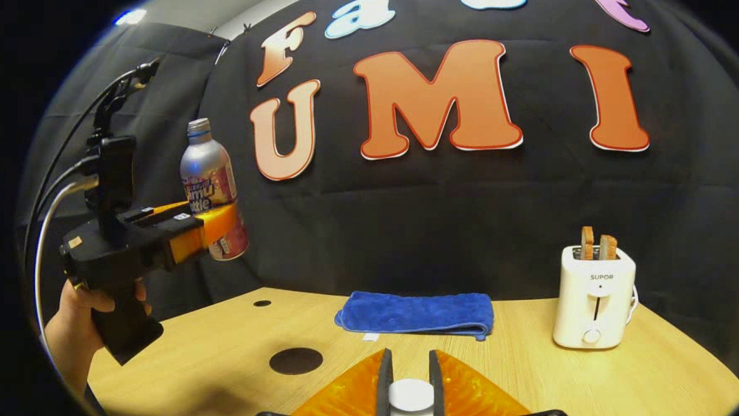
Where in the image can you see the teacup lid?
(412,394)

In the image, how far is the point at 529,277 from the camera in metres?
0.496

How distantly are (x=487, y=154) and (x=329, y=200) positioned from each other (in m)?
0.402

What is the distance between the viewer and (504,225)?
509 millimetres

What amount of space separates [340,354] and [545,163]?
0.581 meters

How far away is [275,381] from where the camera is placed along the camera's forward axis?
12.47 inches

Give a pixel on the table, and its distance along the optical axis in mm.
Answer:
[598,398], 144 mm

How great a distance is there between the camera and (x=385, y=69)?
58.8 cm

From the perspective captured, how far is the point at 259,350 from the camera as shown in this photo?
41.7cm

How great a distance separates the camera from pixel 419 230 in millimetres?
593

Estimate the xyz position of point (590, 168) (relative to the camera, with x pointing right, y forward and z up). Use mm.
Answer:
(446, 405, 111)

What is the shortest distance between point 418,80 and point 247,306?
0.812 m

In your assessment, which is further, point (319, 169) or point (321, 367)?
point (319, 169)

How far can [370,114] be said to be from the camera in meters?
0.612

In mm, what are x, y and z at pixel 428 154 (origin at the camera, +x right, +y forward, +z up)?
(126, 563, 135)

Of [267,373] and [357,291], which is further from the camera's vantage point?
[357,291]

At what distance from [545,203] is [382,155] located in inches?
14.98

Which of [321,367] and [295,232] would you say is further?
[295,232]

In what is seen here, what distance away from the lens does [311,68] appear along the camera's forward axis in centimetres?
69.9
